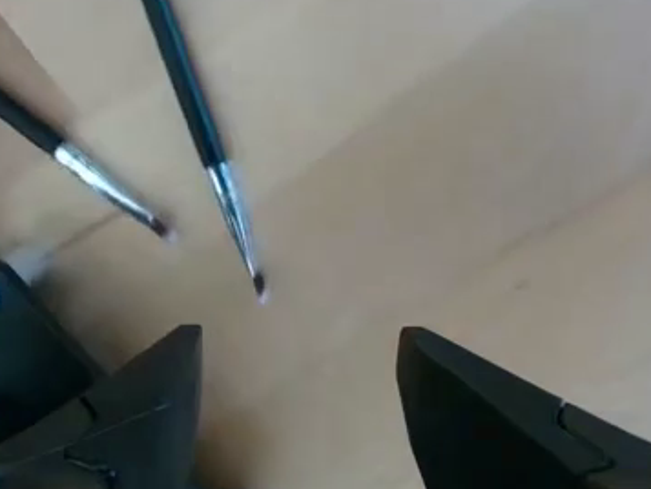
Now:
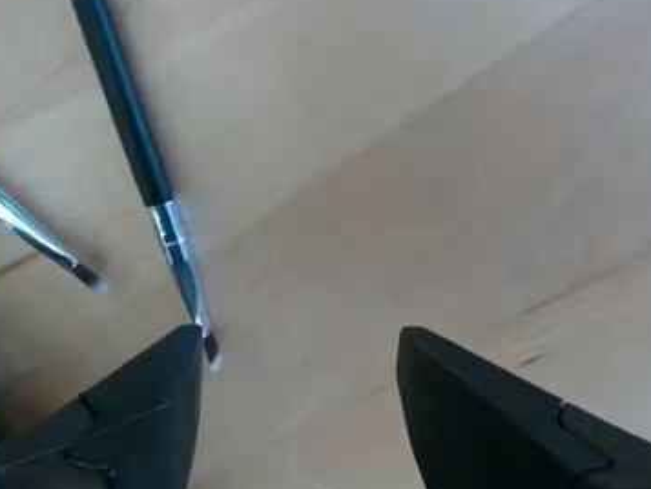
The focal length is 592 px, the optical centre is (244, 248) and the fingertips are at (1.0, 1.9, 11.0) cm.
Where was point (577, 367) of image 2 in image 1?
[562, 289]
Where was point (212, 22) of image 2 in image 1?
[253, 23]
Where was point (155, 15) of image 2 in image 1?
[210, 20]
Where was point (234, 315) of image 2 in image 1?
[276, 256]
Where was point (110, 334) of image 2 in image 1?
[179, 275]
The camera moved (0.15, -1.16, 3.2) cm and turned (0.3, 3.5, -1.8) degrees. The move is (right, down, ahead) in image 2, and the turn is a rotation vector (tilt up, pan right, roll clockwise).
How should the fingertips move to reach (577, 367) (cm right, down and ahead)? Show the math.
Match in image 1: (562, 289)
Lens distortion: small
Without the rotation = (562, 289) rotated by (-0.3, -3.5, 1.8) degrees = (516, 300)
Shift in y = 300 - 367 = -67 px
Pixels from centre = 300 - 248 = 52 px
Depth = (focal length · move down - pixels from centre · move ahead) / shift = (592 · (-1.16) - 52 · 3.2) / (-67) = (-686.72 - 166.4) / (-67) = -853.12 / (-67) = 12.7 cm
Right of the camera = (x - centre x) · depth / focal length = (577 - 244) · 12.7 / 592 = 7.1 cm
Down from the camera = (y - centre y) · depth / focal length = (367 - 248) · 12.7 / 592 = 2.6 cm
Offset = (right, down, depth) - fingertips = (7.1, 2.6, 12.7) - (1.0, 1.9, 11.0) = (6.1, 0.7, 1.7) cm
Between the fingers? no
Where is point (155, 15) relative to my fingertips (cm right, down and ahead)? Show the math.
Match in image 1: (210, 20)
Lens distortion: small
Without the rotation = (210, 20) rotated by (-0.3, -3.5, 1.8) degrees = (181, 21)
Shift in x = 181 - 155 = 26 px
Pixels from centre = 181 - 244 = -63 px
Depth = (focal length · move right - pixels from centre · move ahead) / shift = (592 · 0.15 - (-63) · 3.2) / 26 = (88.8 - (-201.6)) / 26 = 290.4 / 26 = 11.2 cm
Right of the camera = (x - centre x) · depth / focal length = (155 - 244) · 11.2 / 592 = -1.7 cm
Down from the camera = (y - centre y) · depth / focal length = (15 - 248) · 11.2 / 592 = -4.4 cm
Offset = (right, down, depth) - fingertips = (-1.7, -4.4, 11.2) - (1.0, 1.9, 11.0) = (-2.7, -6.3, 0.2) cm
Between the fingers? no
